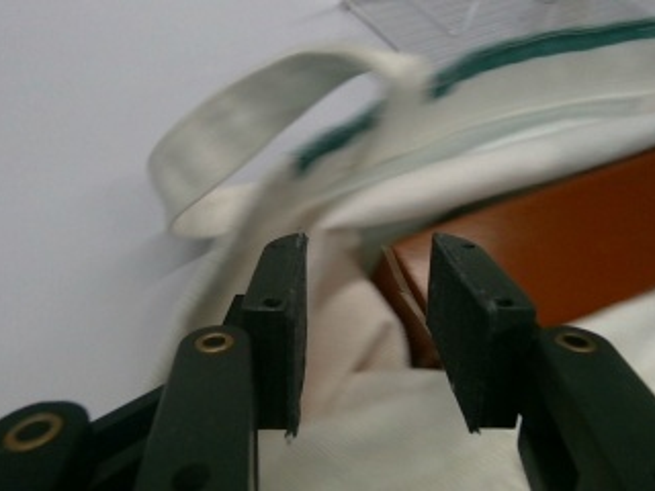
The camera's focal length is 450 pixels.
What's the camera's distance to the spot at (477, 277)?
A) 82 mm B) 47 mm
A) 82 mm
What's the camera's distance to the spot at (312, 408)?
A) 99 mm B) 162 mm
A) 99 mm
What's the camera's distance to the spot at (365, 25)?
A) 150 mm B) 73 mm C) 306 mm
C) 306 mm
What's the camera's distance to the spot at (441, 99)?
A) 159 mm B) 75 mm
A) 159 mm
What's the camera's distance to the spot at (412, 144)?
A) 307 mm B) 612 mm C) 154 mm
C) 154 mm
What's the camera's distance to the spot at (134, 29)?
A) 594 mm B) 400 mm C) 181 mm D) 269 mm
D) 269 mm
